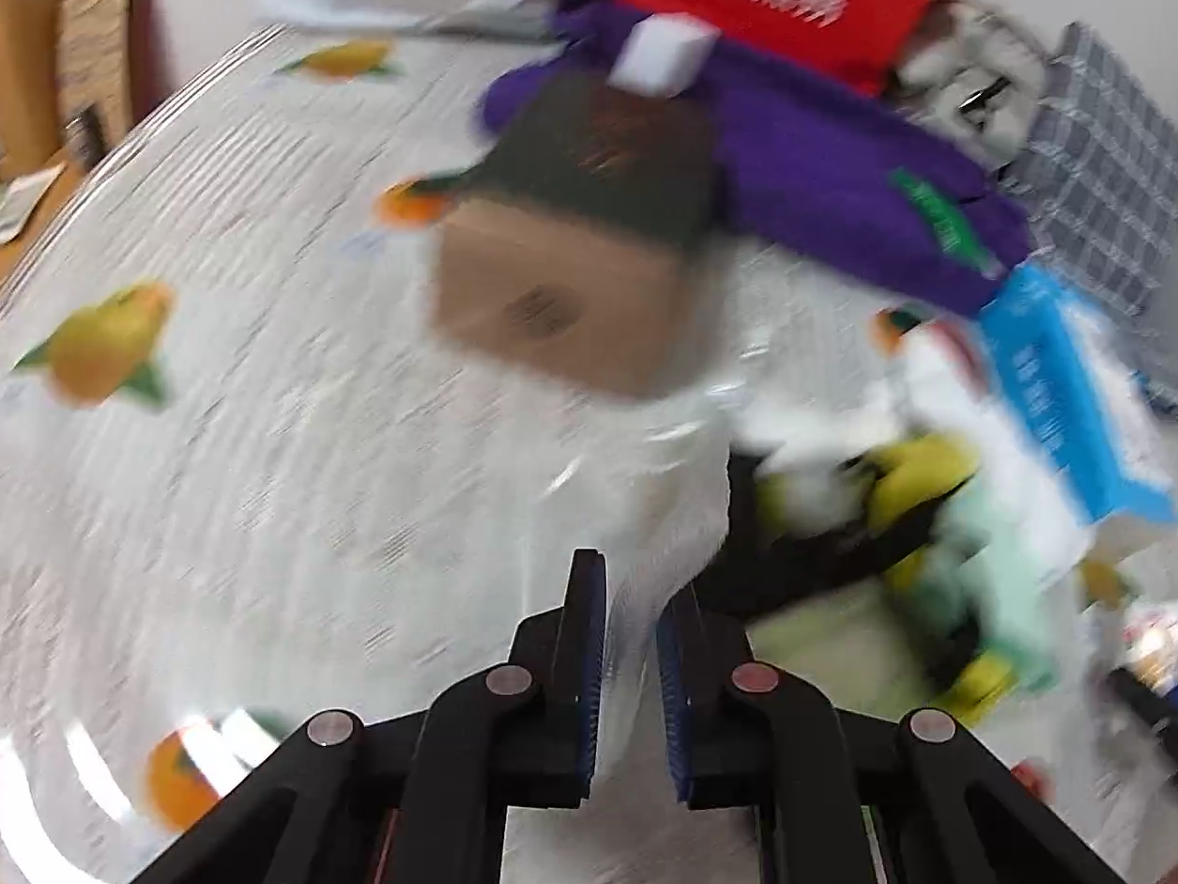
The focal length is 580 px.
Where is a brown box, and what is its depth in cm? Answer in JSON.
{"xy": [590, 304], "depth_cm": 17.1}
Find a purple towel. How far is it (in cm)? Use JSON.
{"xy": [810, 151], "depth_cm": 35.6}
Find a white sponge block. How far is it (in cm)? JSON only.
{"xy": [664, 54], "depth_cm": 27.8}
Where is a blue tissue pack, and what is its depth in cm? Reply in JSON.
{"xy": [1049, 342], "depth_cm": 24.0}
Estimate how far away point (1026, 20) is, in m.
0.313
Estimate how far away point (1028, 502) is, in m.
0.181
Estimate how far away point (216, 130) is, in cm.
23.0
